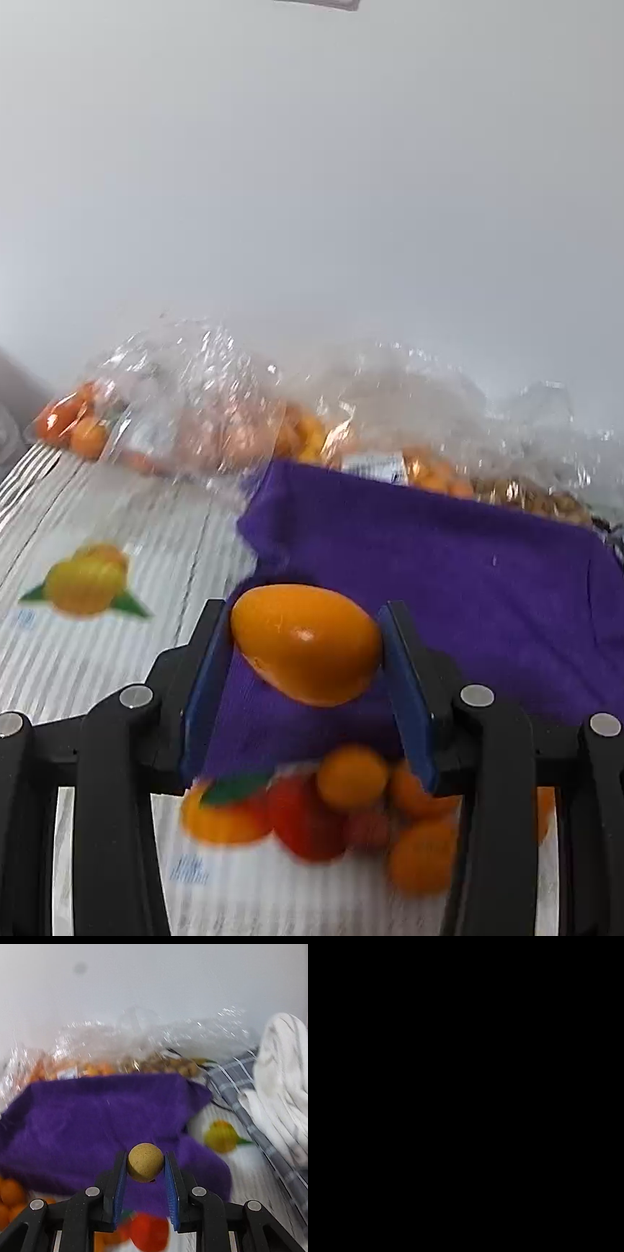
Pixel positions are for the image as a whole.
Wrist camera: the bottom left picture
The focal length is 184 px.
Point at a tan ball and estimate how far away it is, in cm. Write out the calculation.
Pixel: (145, 1166)
Opposite edges: (145, 1142), (145, 1182)
Size in pixels = 1182 - 1142 = 40 px
True size ≈ 2.5 cm
Distance = focal length × true size / size in pixels = 184 × 2.5 / 40 = 11.5 cm
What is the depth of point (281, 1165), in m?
0.168
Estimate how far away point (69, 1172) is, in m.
0.220
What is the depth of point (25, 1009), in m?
0.365
